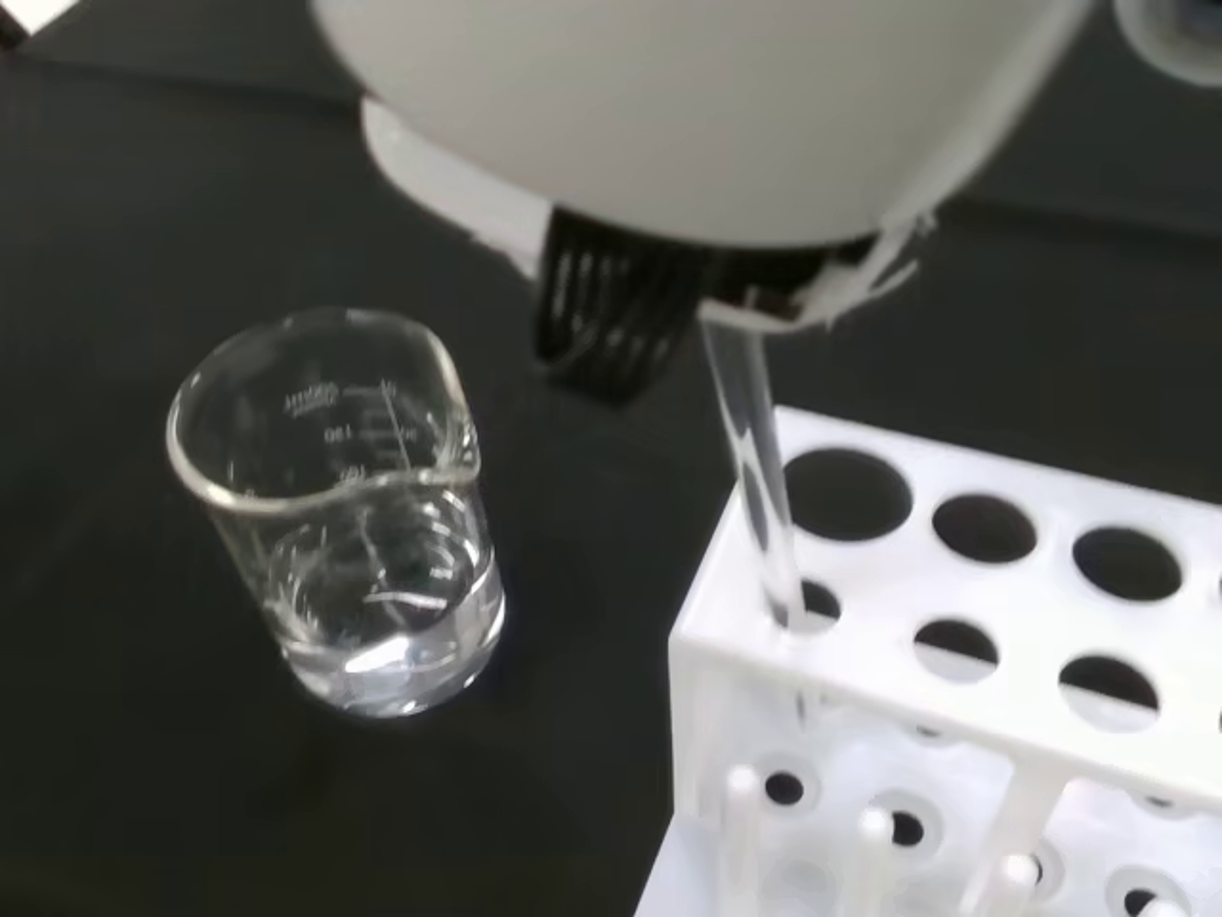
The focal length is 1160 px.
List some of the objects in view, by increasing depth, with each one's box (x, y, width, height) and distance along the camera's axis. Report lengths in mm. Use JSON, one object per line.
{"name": "white test tube rack", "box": [638, 409, 584, 508], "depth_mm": 228}
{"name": "clear glass beaker", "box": [166, 309, 338, 407], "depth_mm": 330}

